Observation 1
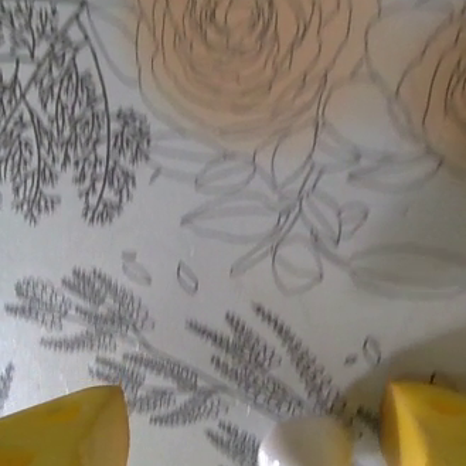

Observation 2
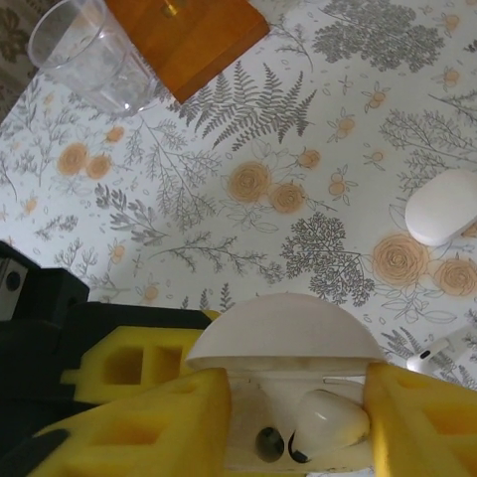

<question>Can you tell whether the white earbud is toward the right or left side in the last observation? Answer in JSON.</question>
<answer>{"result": "right"}</answer>
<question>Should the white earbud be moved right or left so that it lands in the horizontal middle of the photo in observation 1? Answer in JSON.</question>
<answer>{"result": "left"}</answer>
